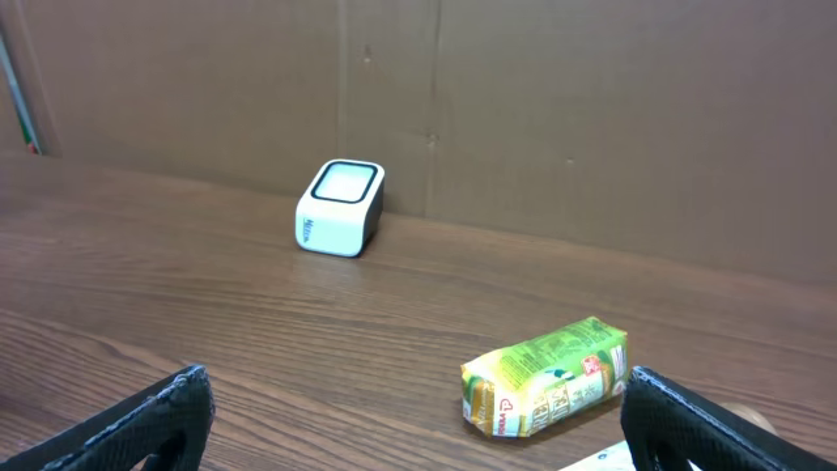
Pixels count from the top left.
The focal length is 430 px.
- teleop here, will the packet fit between the pads at 0.11 meters open?
- Yep
- What's the camera depth reading for the packet?
- Around 0.296 meters
- Along its longest axis, how long is the packet?
- Around 0.132 meters
